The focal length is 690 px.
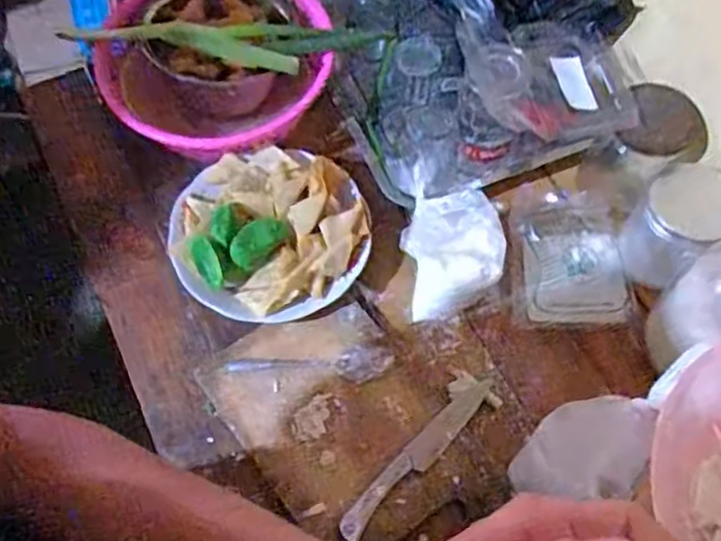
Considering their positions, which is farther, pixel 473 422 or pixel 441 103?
pixel 441 103

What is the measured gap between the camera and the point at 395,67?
767 millimetres

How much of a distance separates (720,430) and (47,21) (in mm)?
1425

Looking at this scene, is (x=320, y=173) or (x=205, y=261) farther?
(x=320, y=173)

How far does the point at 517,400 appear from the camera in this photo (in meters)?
0.673

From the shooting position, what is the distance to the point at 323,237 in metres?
0.690

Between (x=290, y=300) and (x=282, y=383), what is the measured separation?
0.082 m

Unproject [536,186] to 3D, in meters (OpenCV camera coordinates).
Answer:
(0.194, -0.090, 0.782)

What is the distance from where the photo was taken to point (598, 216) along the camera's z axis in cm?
73.1

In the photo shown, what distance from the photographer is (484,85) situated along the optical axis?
28.47 inches

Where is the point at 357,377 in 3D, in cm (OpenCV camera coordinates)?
(-0.4, 10.6, 66.2)

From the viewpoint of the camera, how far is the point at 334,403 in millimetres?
652

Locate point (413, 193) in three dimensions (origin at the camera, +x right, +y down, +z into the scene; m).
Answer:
(0.052, -0.077, 0.713)

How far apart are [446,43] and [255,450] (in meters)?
0.463

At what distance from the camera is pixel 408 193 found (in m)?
0.717

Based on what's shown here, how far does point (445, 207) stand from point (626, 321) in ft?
0.713

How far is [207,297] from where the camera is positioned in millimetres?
665

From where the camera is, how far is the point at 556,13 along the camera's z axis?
731 mm

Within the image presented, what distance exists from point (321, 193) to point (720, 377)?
411 millimetres

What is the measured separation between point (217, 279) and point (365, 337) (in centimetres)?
15.7

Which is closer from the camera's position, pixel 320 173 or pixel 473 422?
pixel 473 422
